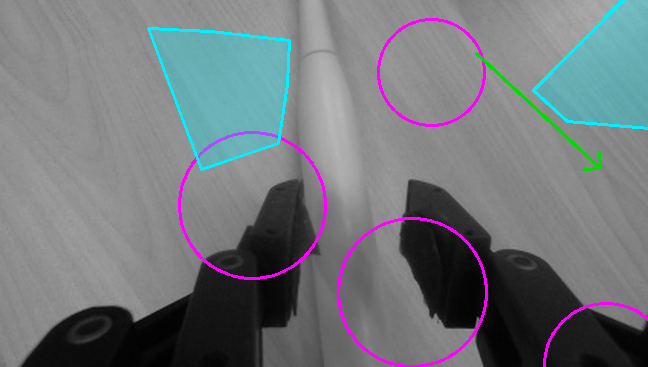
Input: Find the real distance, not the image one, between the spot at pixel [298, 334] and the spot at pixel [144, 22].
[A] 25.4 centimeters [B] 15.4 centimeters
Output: [B]
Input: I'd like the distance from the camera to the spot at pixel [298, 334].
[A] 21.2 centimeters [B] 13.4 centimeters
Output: [B]
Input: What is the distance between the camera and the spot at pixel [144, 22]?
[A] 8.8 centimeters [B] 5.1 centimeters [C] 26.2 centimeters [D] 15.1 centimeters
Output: [D]
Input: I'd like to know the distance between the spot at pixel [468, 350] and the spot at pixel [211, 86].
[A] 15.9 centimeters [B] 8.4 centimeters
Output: [A]
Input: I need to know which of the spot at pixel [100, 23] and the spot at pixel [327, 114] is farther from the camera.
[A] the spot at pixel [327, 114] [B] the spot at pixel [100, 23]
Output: [B]
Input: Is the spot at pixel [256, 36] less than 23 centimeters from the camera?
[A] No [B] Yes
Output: [B]
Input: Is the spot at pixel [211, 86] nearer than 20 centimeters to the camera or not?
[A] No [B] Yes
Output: [B]
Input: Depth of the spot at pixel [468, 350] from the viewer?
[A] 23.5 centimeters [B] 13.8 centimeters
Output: [B]
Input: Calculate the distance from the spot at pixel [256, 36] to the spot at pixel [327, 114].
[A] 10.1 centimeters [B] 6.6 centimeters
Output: [B]
